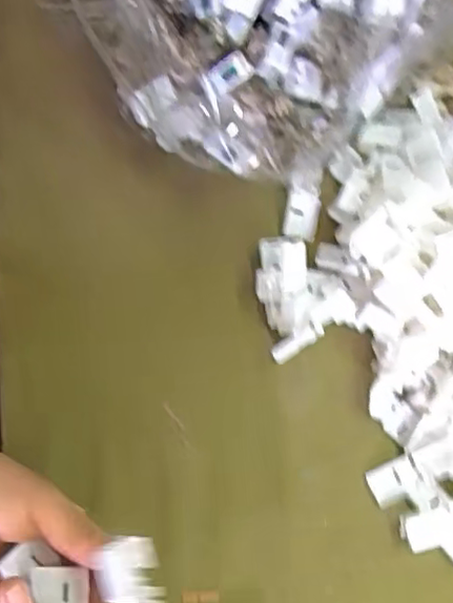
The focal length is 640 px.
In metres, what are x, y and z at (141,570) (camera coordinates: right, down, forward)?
(-0.035, 0.114, 0.254)

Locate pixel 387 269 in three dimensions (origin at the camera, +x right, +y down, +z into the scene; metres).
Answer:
(0.090, -0.013, 0.407)

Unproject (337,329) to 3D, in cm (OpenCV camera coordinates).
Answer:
(6.7, 2.2, 42.5)

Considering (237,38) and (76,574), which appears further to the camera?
(237,38)

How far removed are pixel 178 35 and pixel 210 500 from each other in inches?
10.85

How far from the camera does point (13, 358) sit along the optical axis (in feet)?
1.282

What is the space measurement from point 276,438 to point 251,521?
0.053 meters

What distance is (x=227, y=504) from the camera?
37.6cm

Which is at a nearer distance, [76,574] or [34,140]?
[76,574]

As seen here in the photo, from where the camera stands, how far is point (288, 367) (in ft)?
1.352

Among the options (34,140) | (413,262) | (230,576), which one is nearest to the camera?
(230,576)

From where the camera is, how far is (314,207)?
1.499ft

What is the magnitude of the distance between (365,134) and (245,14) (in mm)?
116

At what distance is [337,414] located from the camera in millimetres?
405

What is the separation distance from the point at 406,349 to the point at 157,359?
0.148 metres

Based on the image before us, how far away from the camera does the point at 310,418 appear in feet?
1.316

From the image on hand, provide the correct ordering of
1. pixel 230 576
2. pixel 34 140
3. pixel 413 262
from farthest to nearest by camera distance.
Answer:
1. pixel 34 140
2. pixel 413 262
3. pixel 230 576

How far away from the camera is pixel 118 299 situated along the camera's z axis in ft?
1.392

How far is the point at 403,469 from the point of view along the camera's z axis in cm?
39.4

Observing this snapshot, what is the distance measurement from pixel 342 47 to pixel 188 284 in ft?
0.509

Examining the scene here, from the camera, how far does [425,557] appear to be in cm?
38.3
